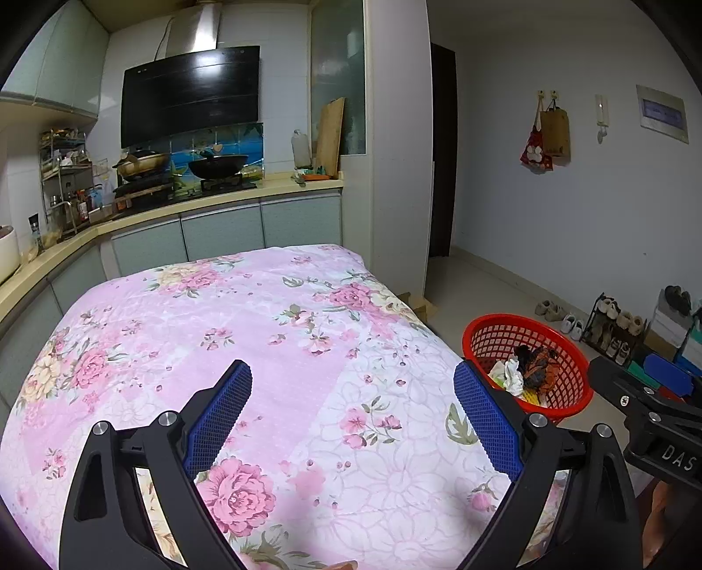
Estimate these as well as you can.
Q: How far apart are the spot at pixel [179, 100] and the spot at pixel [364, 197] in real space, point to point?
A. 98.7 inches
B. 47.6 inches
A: B.
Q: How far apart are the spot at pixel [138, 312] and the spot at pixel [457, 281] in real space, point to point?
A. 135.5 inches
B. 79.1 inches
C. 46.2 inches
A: B.
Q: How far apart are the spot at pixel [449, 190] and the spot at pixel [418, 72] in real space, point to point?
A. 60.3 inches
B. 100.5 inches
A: A.
